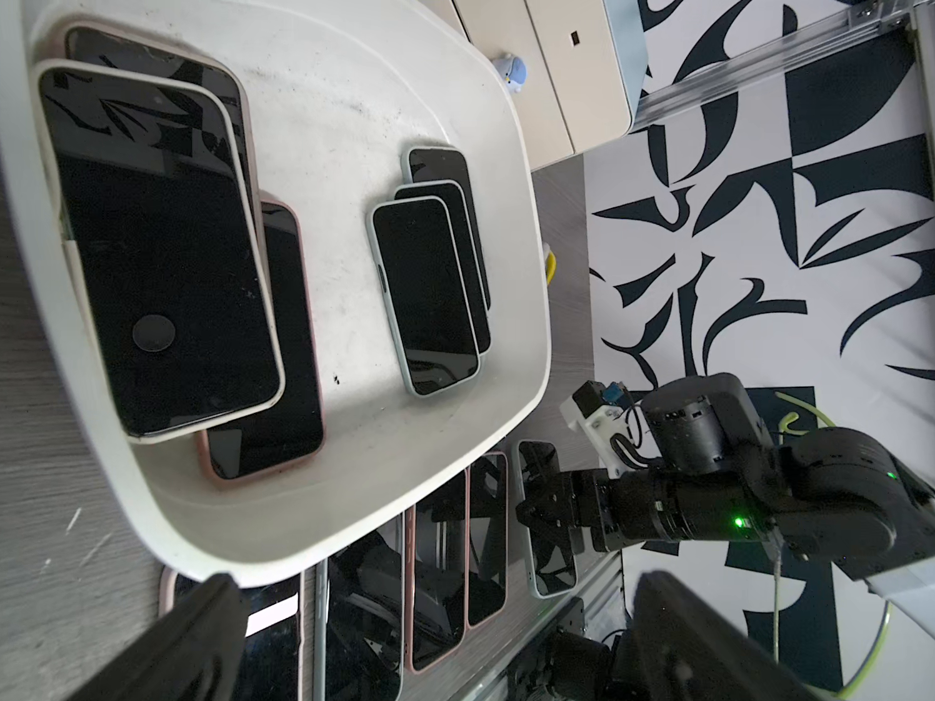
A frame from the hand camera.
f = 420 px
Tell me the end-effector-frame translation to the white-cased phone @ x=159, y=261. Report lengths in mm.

You'd move 118 mm to the left, 42 mm up and 119 mm forward.

